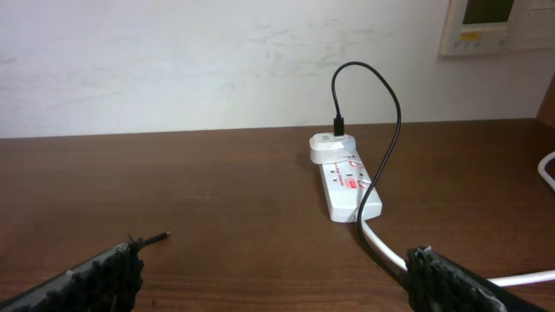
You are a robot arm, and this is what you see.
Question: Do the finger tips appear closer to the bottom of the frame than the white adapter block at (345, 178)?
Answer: yes

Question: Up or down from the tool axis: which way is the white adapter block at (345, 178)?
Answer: down

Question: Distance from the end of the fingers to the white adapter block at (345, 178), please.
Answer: 31.2 centimetres

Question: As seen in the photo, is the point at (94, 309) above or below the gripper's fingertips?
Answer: below

